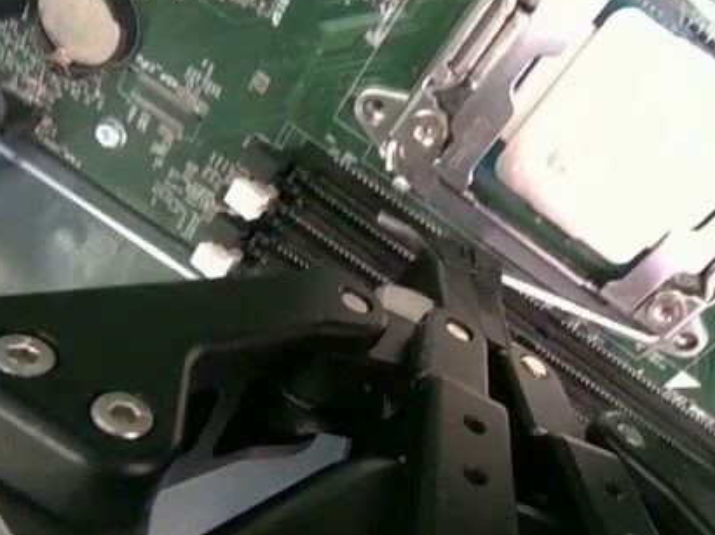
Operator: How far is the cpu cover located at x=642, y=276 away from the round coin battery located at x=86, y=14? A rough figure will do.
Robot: 138 mm.
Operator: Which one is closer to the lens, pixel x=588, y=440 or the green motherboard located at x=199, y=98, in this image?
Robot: Pixel x=588, y=440.
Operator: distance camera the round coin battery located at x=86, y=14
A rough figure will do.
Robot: 163 mm.
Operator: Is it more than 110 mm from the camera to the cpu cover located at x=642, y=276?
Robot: Yep.
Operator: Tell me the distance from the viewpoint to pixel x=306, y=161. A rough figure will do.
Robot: 164 mm.
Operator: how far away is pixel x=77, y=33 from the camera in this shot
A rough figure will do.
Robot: 166 mm.
